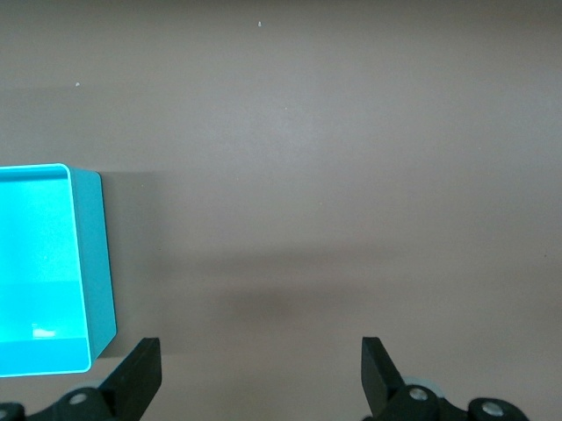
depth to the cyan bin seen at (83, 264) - 515mm
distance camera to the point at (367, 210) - 600mm
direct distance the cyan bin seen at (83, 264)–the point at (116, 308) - 138mm
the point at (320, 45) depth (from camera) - 569mm
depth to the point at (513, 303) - 620mm
